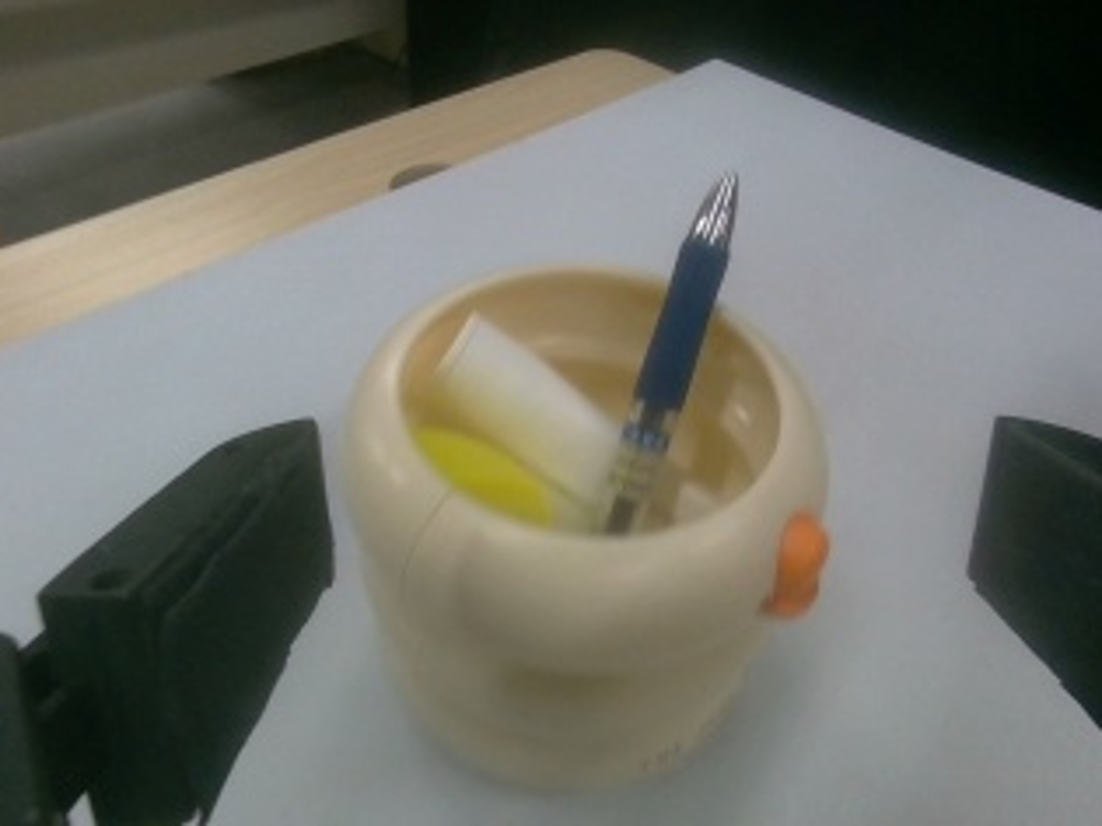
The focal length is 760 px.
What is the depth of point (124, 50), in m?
1.284
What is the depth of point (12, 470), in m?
0.244
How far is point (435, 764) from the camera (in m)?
0.194
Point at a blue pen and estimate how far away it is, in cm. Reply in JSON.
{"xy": [673, 362], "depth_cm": 17.2}
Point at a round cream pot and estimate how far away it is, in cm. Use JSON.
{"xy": [578, 579], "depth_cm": 12.7}
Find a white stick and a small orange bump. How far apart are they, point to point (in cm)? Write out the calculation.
White stick: at (526, 411), depth ≈ 17.5 cm
Small orange bump: at (795, 565), depth ≈ 13.9 cm
Offset in the image plane ≈ 5.9 cm
Depth offset = 17.5 - 13.9 = 3.6 cm
Distance = sqrt(offset in the image plane^2 + depth offset^2) = sqrt(5.9^2 + 3.6^2) = 6.9 cm
